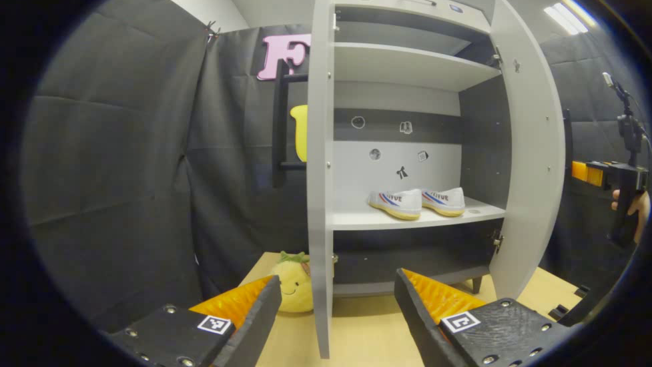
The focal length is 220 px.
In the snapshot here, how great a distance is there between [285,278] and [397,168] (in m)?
0.557

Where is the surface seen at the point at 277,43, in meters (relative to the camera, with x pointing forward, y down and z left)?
(0.928, -0.884, 0.286)

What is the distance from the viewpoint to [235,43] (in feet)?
3.037

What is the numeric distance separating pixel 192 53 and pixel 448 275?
1613 millimetres

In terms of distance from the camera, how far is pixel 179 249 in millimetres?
837

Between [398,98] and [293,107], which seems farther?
[293,107]

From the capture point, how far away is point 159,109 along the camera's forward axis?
0.709 m

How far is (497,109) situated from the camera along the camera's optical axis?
0.421 m

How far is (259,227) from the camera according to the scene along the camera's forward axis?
102.8cm

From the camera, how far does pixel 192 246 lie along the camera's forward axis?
931 mm

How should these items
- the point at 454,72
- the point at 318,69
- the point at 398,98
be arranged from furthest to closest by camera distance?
the point at 398,98
the point at 454,72
the point at 318,69

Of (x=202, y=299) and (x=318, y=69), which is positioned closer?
(x=318, y=69)

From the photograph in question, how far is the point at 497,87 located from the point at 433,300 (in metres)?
0.640

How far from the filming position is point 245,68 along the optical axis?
0.931 metres

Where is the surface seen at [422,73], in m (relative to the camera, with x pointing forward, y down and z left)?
(0.491, -0.356, -0.273)

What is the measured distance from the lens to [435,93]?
24.74 inches

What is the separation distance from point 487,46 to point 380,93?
422 millimetres

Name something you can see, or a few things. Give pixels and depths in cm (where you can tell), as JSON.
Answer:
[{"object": "wooden table", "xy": [370, 349]}, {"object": "yellow plush toy", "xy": [293, 276], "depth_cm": 63.5}]
